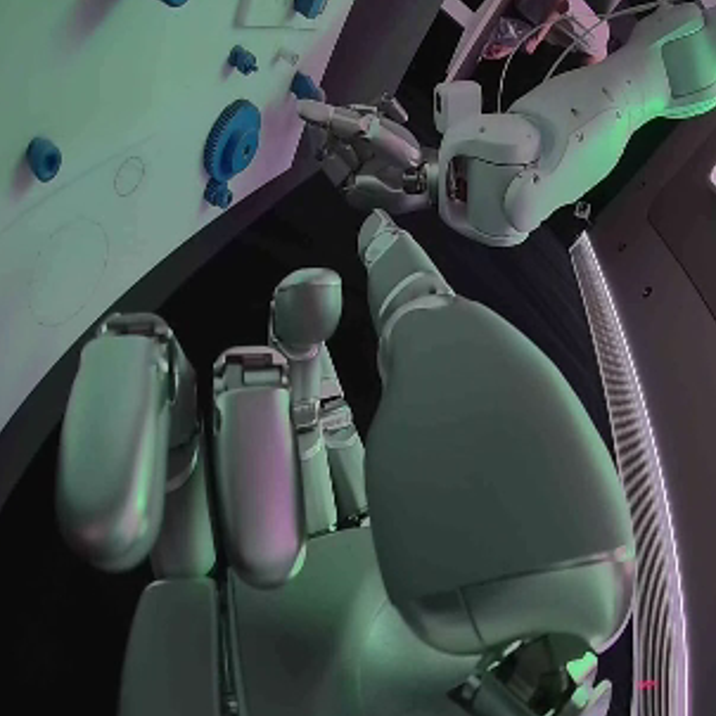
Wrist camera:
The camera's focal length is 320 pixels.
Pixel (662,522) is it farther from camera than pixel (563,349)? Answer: no
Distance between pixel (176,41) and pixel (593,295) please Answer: Estimated: 255.0 centimetres.
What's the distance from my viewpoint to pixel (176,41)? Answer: Estimated at 12.9 centimetres.
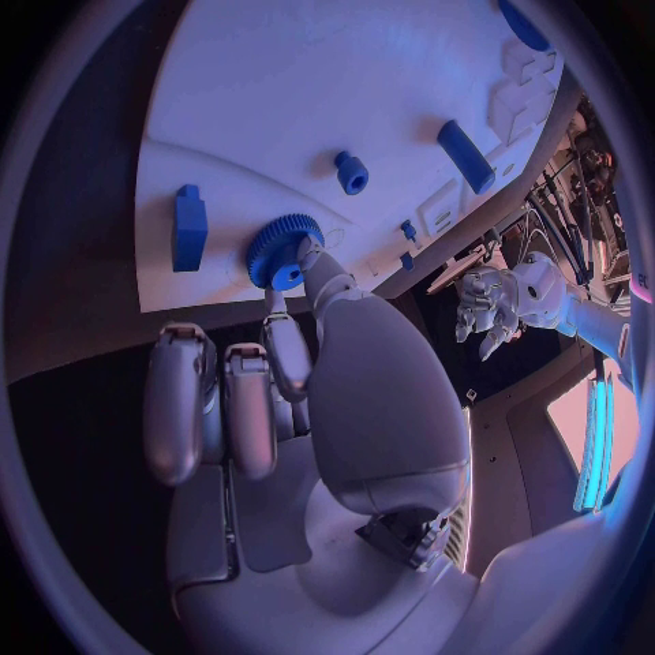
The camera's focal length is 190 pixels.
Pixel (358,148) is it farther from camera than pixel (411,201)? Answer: no
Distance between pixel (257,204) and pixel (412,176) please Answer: Estimated: 10.6 centimetres.
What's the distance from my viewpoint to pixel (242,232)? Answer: Estimated at 10.1 centimetres.
